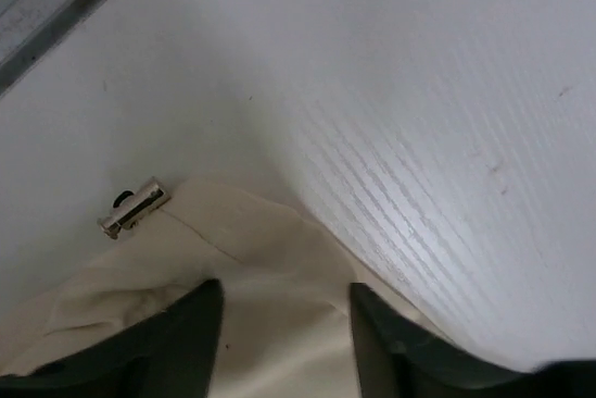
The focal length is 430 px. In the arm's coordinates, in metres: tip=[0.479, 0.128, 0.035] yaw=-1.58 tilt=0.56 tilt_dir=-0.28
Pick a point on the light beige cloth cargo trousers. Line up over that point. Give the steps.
Light beige cloth cargo trousers: at (273, 261)
Going straight down, the gripper lands at: (288, 283)
Gap right in the image: about -0.005 m
Gap up in the image: about 0.008 m
Image right, in the arm's axes = (cos(yaw), sin(yaw)) = (cos(-1.58), sin(-1.58)) = (-0.009, -1.000)
Image up, in the arm's axes = (-sin(yaw), cos(yaw)) = (1.000, -0.009)
Move = gap right * image right + gap up * image up = -0.005 * (-0.009, -1.000) + 0.008 * (1.000, -0.009) = (0.008, 0.005) m
Target = tip + move = (0.479, 0.128) + (0.008, 0.005) = (0.487, 0.133) m
Distance to move = sqrt(0.008^2 + 0.005^2) = 0.009 m
Lined up before moving (within 0.02 m)? 0.009 < 0.02, so yes
